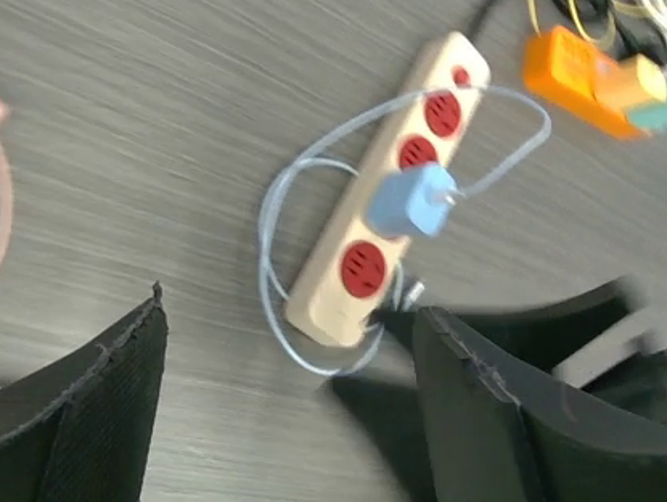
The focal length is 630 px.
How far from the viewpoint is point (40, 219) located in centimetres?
32.5

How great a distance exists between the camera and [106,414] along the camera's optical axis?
3.95 inches

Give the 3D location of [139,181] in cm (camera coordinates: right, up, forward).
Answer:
(-11.2, 4.0, 35.6)

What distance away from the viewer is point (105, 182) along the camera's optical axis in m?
0.345

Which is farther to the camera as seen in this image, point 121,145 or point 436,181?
point 436,181

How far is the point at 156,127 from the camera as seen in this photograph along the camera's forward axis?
0.363 meters

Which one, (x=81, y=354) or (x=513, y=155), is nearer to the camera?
(x=81, y=354)

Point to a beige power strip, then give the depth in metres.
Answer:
[320,301], 0.386 metres

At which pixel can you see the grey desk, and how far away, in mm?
(114,39), 351 mm

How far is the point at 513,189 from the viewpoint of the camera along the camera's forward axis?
54.1 cm

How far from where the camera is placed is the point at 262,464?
393 mm

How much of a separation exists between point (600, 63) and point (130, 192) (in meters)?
0.430

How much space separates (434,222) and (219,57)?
0.168m

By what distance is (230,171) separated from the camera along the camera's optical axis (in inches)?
15.35

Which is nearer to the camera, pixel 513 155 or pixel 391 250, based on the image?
pixel 391 250

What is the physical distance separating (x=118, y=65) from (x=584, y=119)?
43.8 centimetres

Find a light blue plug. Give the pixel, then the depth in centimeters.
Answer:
(412,201), 37.1 centimeters

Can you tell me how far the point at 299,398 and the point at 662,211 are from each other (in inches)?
18.68

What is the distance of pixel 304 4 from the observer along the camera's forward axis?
0.427 metres

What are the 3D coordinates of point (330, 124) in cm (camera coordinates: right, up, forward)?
(-0.3, 8.7, 43.5)
